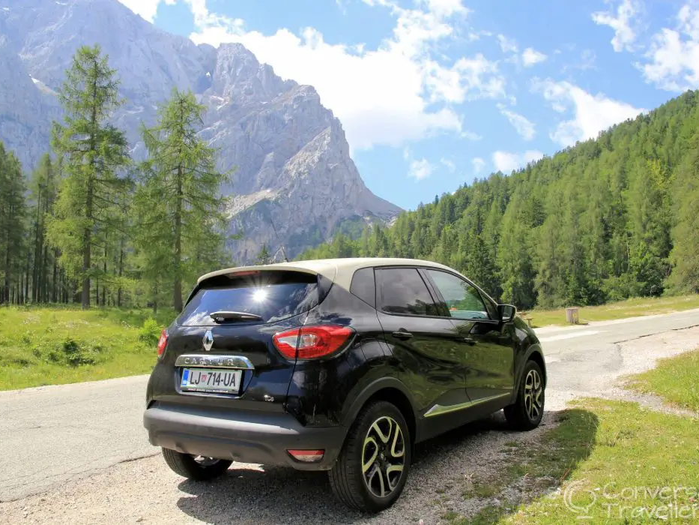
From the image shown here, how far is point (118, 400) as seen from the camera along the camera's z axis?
7373mm

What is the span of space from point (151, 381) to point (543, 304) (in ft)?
256

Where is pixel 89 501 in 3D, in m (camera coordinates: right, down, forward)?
(-1.93, 1.77, 3.61)

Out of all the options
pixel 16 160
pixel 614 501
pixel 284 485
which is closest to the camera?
pixel 614 501

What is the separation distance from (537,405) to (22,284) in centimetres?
6164

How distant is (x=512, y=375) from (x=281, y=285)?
9.51 feet

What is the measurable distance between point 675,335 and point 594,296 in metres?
63.4

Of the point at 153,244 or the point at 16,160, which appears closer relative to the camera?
the point at 153,244

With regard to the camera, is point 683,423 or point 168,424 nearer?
point 168,424

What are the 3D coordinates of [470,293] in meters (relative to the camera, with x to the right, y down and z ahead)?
(1.23, 0.32, 4.98)

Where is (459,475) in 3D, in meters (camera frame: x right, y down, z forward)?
(0.89, 1.72, 3.95)

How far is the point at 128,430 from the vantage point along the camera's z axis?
18.4 ft

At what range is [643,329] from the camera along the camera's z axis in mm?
18061

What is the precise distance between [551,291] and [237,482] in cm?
7917

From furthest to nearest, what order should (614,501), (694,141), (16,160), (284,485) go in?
1. (694,141)
2. (16,160)
3. (284,485)
4. (614,501)

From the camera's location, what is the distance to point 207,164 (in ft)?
85.2

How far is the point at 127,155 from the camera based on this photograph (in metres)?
26.1

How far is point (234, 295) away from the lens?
365 cm

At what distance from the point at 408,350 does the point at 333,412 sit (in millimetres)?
889

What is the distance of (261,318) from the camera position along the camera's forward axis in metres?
3.33

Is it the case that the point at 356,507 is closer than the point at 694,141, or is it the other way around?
the point at 356,507

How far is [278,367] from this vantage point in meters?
3.09

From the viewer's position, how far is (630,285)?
71.1 m
